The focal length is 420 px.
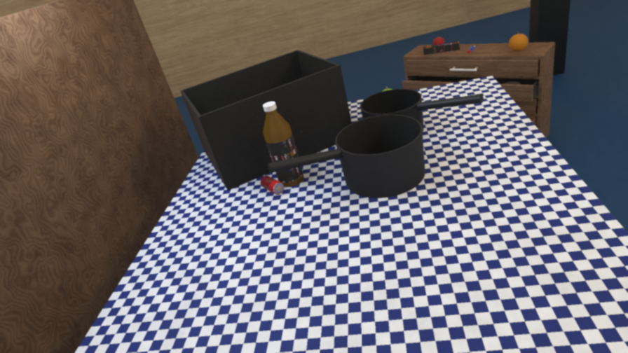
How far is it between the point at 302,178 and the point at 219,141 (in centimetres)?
23.3

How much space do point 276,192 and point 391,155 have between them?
1.038 feet

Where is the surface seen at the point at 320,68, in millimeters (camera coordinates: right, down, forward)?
(20, -320, 1248)

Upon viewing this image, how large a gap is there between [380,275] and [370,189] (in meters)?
0.245

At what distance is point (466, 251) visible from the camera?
29.60 inches

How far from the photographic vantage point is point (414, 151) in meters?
0.913

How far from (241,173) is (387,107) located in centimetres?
47.9

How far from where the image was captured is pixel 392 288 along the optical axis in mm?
719

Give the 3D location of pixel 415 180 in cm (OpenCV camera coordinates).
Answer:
(22.9, 0.9, 94.7)

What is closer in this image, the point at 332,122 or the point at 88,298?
the point at 88,298

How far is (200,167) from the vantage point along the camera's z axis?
51.10 inches

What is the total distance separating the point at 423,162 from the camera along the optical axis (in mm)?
968

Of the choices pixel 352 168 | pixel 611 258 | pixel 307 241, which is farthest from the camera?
pixel 352 168

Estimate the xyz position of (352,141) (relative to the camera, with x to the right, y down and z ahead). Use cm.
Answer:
(9.7, -8.8, 106.2)

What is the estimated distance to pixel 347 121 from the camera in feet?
3.971

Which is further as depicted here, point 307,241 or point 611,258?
point 307,241

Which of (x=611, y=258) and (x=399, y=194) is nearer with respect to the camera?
(x=611, y=258)

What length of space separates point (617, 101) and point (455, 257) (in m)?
2.254

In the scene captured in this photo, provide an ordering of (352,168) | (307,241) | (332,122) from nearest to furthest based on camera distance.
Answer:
1. (307,241)
2. (352,168)
3. (332,122)

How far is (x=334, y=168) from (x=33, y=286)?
2.352ft

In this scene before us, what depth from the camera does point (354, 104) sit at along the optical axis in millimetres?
1457

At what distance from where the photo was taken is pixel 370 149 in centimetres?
109.5

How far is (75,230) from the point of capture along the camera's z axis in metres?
0.979
